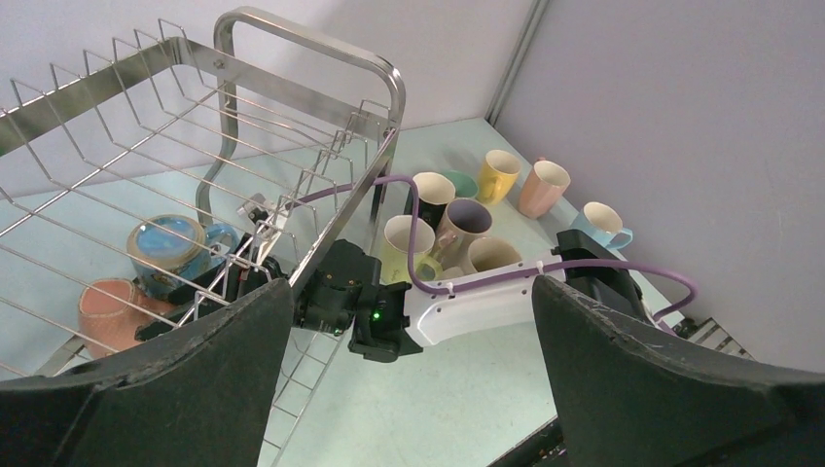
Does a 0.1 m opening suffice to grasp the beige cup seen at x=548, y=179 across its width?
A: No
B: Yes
B
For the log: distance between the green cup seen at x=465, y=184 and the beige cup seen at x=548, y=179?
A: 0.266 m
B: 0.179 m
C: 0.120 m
B
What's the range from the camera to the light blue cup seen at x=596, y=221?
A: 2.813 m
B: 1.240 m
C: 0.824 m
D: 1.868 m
C
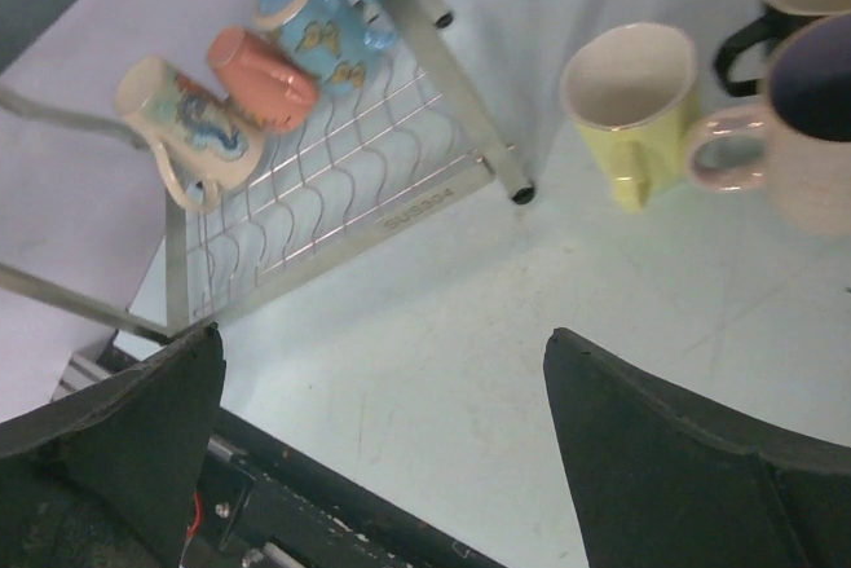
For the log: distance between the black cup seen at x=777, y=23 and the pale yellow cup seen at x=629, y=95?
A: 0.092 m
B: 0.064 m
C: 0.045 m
A
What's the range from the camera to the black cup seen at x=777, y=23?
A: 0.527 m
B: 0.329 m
B
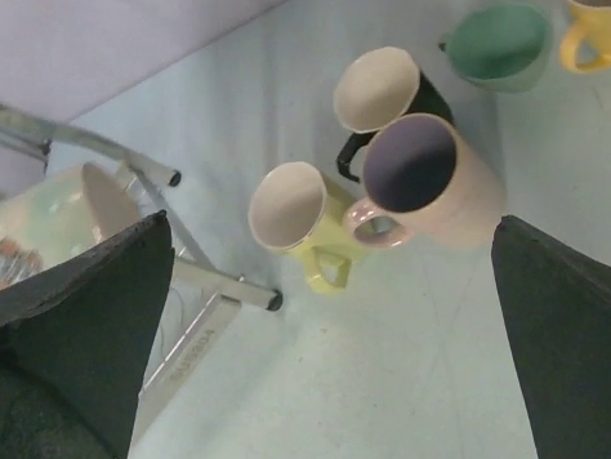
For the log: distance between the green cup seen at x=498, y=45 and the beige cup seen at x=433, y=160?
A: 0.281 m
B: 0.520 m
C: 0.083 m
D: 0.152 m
D
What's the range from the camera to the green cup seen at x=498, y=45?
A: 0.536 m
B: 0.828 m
A
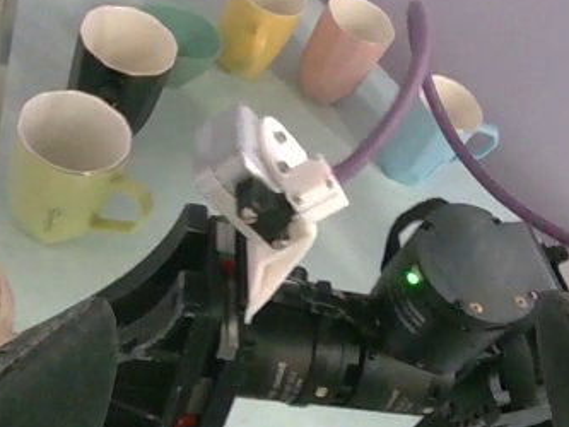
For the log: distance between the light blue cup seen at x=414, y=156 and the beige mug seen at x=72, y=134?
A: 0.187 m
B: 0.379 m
B
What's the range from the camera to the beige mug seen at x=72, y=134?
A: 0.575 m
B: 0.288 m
A
